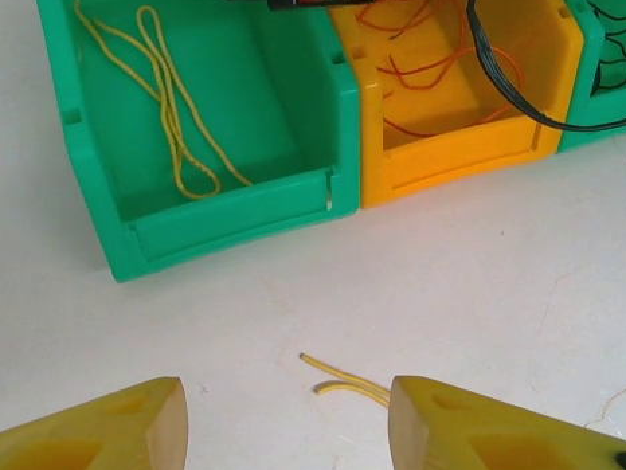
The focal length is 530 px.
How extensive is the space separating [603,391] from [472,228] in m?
0.11

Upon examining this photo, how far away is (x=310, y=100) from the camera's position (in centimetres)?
25.1

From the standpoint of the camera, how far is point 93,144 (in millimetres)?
193

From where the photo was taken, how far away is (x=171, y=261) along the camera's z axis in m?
0.23

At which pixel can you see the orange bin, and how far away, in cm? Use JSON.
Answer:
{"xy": [466, 155], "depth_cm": 27.4}

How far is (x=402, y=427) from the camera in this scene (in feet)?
0.29

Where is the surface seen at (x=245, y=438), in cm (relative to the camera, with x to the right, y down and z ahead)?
(-3.2, 9.5, 25.0)

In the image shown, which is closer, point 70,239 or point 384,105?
point 70,239

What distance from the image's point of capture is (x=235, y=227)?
0.789 feet

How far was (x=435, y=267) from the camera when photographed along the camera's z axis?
11.65 inches

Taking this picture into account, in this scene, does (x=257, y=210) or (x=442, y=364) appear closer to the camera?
(x=257, y=210)

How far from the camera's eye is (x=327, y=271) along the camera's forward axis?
0.28 meters

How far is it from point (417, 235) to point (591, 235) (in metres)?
0.11

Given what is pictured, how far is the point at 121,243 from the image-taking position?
0.22 meters

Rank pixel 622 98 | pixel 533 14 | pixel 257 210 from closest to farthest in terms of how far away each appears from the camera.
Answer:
pixel 257 210
pixel 533 14
pixel 622 98

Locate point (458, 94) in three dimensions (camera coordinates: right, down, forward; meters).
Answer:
(0.089, -0.086, 0.326)

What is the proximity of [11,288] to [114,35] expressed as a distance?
148mm

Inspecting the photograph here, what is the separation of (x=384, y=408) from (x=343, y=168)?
12.1cm
